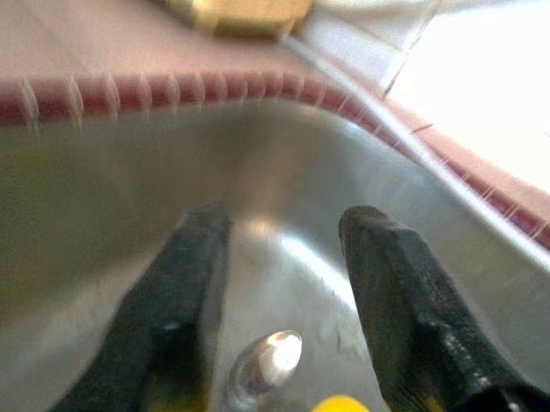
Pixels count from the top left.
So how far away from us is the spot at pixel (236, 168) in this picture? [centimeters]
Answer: ~29.0 centimeters
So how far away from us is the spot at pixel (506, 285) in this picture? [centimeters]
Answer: ~24.0 centimeters
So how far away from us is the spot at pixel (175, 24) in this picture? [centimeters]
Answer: ~28.3 centimeters
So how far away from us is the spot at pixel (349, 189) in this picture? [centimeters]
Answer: ~29.8 centimeters
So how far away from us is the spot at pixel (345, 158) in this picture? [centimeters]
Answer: ~29.2 centimeters
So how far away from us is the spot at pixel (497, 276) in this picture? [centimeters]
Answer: ~24.3 centimeters
